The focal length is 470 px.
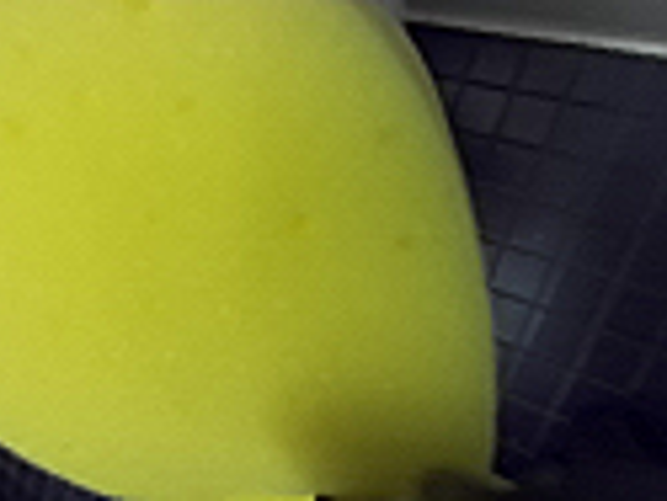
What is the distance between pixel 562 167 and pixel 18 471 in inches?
35.54

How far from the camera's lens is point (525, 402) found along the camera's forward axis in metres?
0.493

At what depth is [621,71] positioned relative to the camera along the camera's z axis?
44.6cm

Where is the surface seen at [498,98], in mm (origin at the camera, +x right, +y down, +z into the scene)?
(164, -152, 482)

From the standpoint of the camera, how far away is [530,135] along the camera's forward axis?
1.566 feet

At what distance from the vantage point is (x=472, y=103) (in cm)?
49.1

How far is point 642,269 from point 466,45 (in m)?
0.272

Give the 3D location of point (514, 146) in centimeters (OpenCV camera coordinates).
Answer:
(18.0, -10.4, 48.3)

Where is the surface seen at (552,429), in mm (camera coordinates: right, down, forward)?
(217, 179, 484)

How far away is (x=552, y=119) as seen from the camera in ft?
1.540

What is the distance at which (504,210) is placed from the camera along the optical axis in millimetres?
492

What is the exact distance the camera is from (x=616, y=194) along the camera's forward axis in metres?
0.458

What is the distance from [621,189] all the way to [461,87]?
0.586ft

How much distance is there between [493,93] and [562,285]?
0.665 feet

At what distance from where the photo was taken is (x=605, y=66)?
0.450m

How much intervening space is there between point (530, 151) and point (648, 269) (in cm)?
15.1

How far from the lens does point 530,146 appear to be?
18.85 inches

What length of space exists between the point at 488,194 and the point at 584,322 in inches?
6.08
